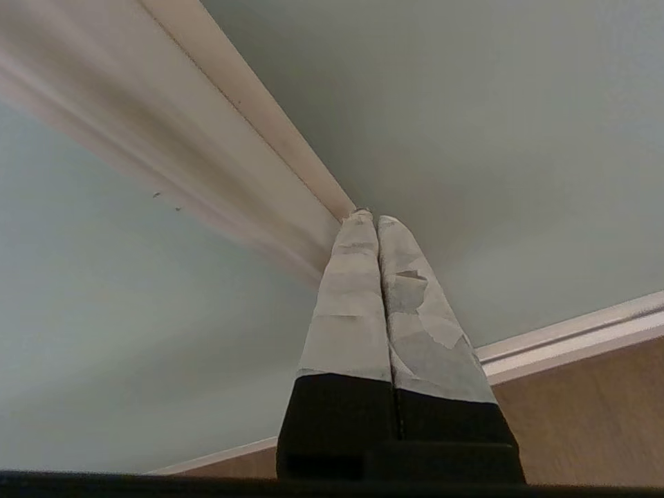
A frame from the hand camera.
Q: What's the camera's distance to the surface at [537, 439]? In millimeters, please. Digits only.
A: 717
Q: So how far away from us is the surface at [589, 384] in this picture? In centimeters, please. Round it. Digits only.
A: 72
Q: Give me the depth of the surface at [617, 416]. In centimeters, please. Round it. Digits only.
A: 70
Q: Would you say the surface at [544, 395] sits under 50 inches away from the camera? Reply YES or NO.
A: YES
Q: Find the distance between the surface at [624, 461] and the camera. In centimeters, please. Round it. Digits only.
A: 67
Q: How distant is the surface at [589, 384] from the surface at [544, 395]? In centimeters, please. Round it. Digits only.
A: 7
